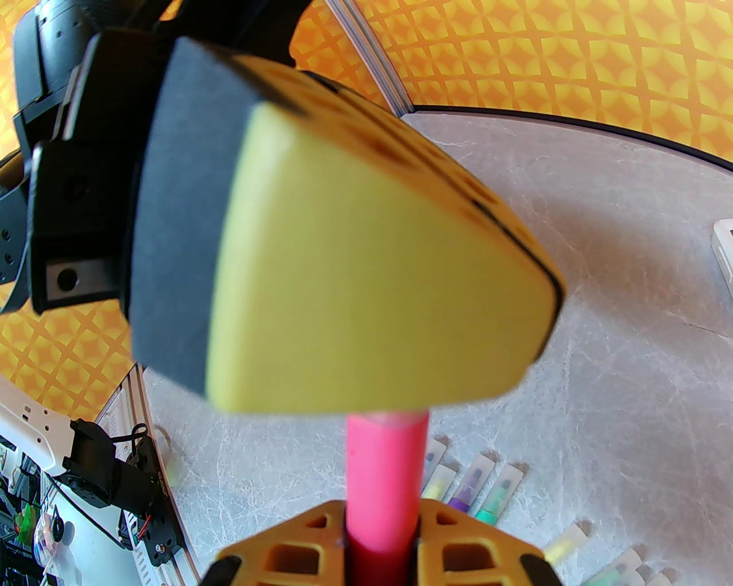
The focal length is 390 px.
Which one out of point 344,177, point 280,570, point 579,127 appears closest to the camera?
point 344,177

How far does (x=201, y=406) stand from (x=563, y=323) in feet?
1.37

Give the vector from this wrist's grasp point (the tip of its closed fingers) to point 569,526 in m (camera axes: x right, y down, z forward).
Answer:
(0.127, 0.088, 0.105)

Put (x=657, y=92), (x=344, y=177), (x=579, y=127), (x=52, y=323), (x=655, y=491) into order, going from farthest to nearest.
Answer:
(x=52, y=323) → (x=579, y=127) → (x=657, y=92) → (x=655, y=491) → (x=344, y=177)

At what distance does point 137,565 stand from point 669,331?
0.62m

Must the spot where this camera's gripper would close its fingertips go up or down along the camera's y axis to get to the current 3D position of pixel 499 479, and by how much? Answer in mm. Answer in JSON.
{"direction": "down", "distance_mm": 63}

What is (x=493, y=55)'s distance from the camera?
46.5cm

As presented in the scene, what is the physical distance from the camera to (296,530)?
7.1 centimetres

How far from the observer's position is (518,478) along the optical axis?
230 millimetres

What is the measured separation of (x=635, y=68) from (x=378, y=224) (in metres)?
0.52

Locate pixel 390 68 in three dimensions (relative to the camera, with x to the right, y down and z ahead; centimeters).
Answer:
(3.9, -49.5, 65.1)

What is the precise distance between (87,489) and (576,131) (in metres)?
0.74

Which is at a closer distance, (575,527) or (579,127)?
(575,527)

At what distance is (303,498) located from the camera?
302mm

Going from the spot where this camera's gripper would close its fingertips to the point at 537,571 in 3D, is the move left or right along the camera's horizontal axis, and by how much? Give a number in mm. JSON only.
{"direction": "right", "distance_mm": 29}

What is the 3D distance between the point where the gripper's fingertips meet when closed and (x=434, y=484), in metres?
0.18

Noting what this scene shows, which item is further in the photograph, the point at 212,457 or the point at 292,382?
the point at 212,457

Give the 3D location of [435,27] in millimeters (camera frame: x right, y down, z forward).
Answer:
(107, -478, 489)

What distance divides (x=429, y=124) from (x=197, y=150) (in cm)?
66.8

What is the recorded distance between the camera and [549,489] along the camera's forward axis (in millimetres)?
218

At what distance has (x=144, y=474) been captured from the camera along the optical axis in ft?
1.22

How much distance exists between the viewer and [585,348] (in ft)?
0.87

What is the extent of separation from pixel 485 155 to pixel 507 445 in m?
0.39

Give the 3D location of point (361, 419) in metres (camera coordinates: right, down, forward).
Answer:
(-0.002, 0.018, 0.063)

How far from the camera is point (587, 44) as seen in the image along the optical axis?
0.33 m

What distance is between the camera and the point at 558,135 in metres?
0.43

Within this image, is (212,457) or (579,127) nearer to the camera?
(212,457)
